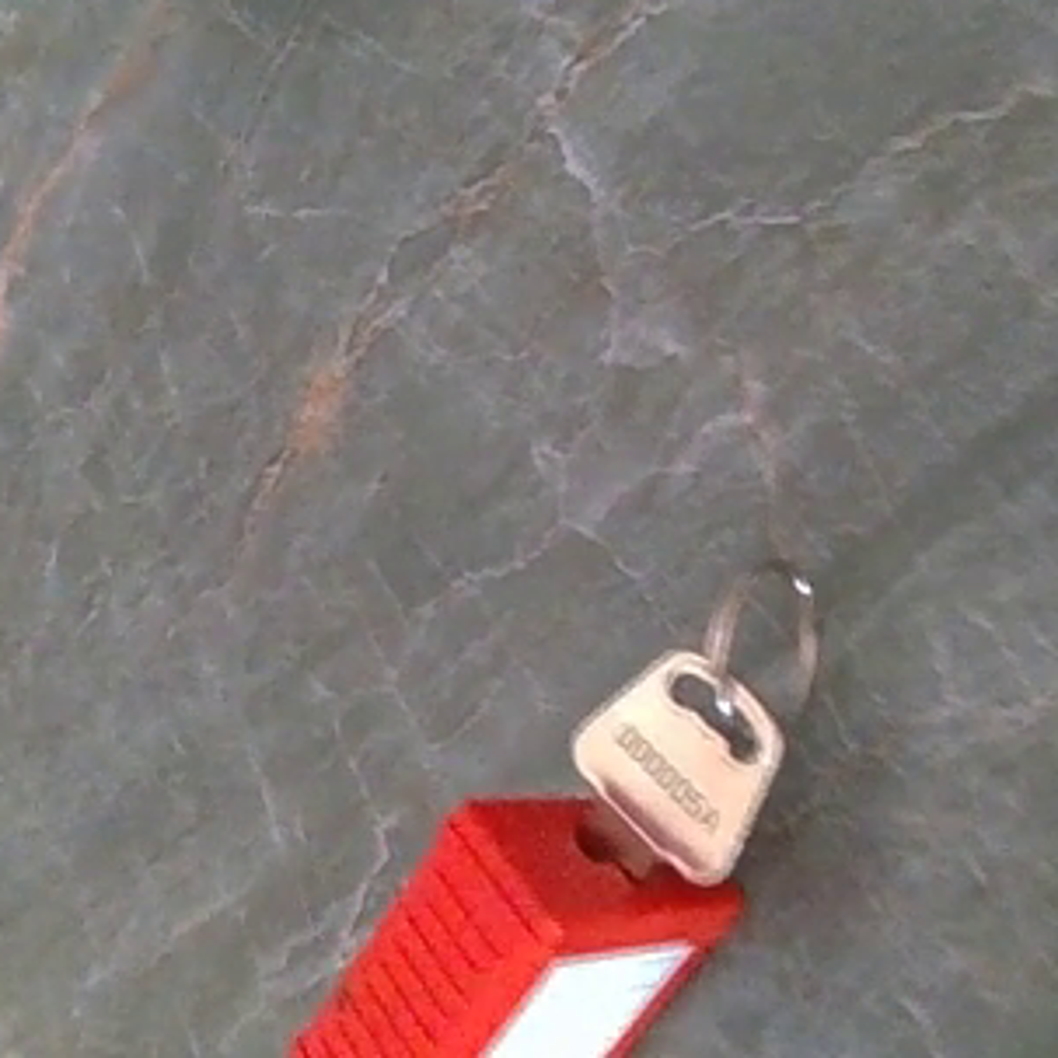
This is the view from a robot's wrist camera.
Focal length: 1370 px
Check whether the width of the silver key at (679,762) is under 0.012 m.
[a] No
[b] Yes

[a] No

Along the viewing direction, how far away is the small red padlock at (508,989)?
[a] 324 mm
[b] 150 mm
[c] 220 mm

[b] 150 mm

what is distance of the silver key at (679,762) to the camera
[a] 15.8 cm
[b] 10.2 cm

[a] 15.8 cm

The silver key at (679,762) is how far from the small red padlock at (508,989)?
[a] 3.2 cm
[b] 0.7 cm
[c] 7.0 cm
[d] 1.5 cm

[a] 3.2 cm

